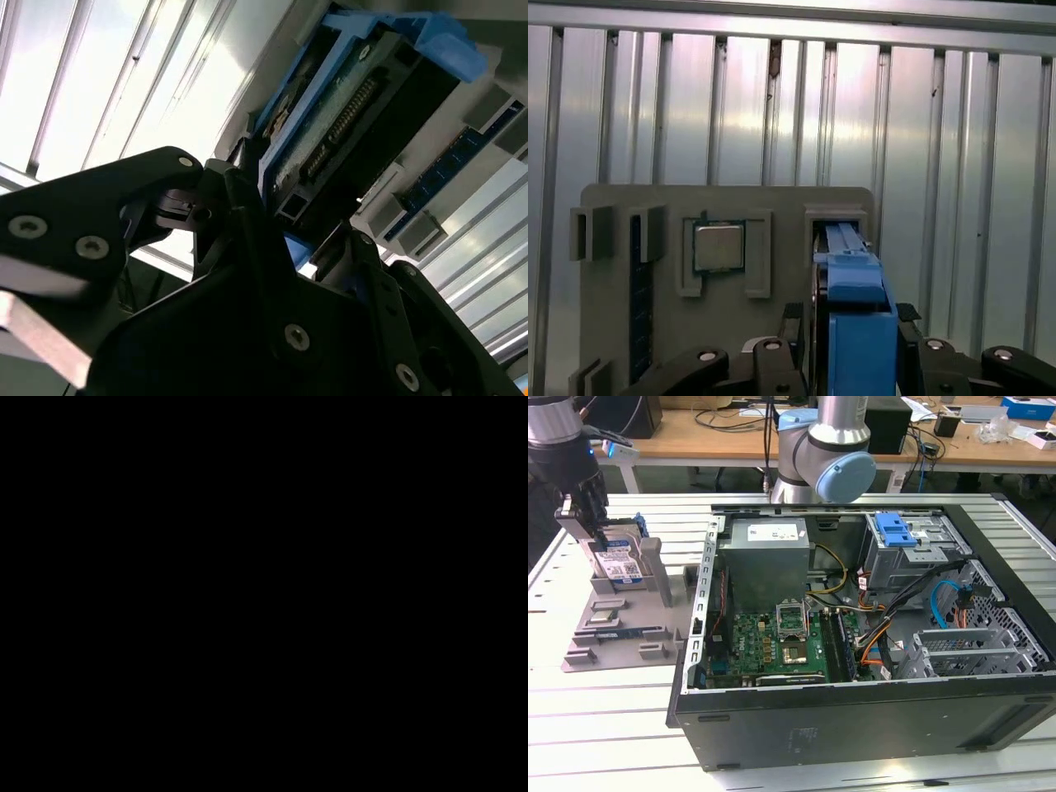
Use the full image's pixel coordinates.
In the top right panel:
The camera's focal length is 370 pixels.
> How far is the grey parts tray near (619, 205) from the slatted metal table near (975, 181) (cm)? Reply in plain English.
The segment joining the grey parts tray near (619, 205) and the slatted metal table near (975, 181) has a length of 25.7 cm.
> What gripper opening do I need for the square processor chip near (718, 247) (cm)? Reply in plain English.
To fit around the square processor chip near (718, 247), the fingers should spread 3.3 cm.
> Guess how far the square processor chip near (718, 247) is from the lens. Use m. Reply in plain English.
In camera coordinates, the square processor chip near (718, 247) has a depth of 0.252 m.
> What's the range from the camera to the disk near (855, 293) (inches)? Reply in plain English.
Measured from the camera, the disk near (855, 293) is 4.2 in away.
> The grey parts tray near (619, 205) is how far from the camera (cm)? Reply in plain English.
The camera is separated from the grey parts tray near (619, 205) by 26.1 cm.
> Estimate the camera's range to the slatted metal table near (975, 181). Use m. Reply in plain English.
The estimated depth of the slatted metal table near (975, 181) from the camera is 0.273 m.
